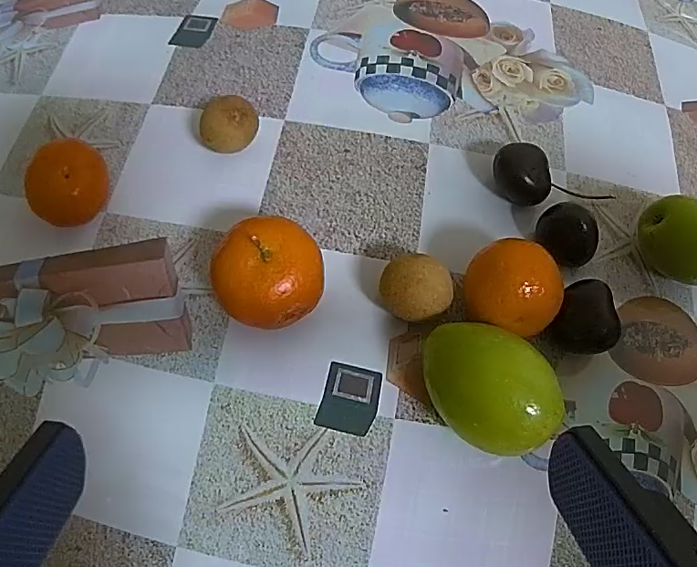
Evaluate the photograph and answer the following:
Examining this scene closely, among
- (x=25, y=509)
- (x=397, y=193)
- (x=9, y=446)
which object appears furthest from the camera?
(x=397, y=193)

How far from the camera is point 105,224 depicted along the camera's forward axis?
22.3 cm

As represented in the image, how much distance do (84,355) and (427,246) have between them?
0.144 m

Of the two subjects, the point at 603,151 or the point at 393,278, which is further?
the point at 603,151

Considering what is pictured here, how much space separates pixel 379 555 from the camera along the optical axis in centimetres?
18.0

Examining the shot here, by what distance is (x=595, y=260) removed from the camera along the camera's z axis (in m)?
0.229

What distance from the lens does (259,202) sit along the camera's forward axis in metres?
0.231

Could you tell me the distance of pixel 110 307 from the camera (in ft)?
0.685

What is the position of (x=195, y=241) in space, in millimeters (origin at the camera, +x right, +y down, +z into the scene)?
(-62, -17, 223)

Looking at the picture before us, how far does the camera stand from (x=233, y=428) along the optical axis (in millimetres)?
194

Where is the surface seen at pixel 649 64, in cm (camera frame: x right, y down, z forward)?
(18.0, -12.7, 28.0)

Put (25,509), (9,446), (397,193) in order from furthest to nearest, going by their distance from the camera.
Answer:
1. (397,193)
2. (9,446)
3. (25,509)

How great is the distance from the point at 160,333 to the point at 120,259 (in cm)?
3.8

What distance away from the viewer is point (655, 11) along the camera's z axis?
0.300 meters

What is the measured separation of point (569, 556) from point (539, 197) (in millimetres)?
145

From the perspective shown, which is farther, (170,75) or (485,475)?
(170,75)

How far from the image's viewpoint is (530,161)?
22.4 cm

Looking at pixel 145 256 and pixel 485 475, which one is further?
pixel 145 256

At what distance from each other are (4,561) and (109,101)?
23.3 centimetres

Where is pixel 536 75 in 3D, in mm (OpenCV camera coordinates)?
(100, -107, 267)

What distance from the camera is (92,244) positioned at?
21.9 centimetres

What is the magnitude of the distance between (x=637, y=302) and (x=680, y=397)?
0.151 ft

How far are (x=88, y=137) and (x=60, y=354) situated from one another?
0.107m
